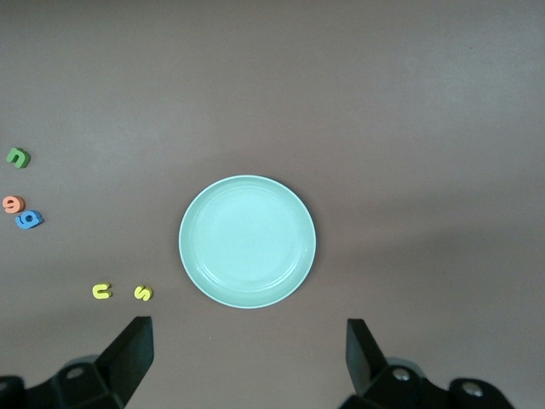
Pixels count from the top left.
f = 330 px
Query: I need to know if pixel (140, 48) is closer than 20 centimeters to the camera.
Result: Nope.
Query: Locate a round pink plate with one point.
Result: No round pink plate visible.
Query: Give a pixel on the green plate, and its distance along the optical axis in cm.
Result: (246, 241), 50 centimeters
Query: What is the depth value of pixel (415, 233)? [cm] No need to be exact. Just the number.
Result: 50
